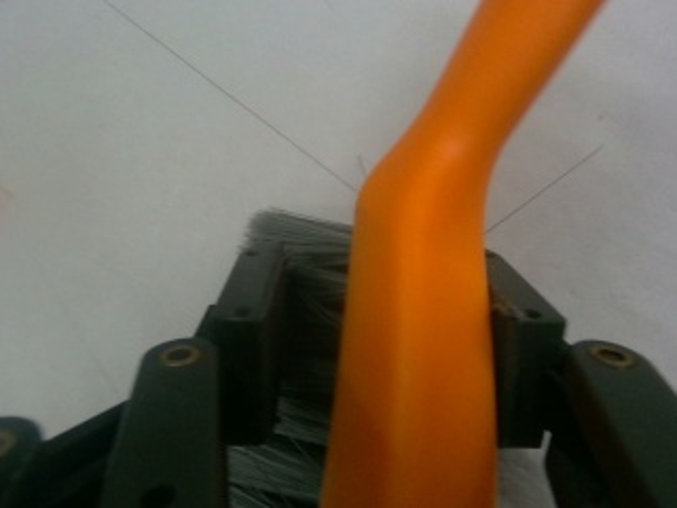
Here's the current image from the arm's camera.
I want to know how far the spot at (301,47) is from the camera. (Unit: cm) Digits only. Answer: 16.7
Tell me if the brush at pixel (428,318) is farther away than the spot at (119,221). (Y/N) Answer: N.
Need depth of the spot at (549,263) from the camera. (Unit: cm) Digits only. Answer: 11.7
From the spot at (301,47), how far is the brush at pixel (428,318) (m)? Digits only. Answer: 0.128
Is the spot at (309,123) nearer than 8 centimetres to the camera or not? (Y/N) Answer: N.
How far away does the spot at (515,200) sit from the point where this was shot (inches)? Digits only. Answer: 4.9
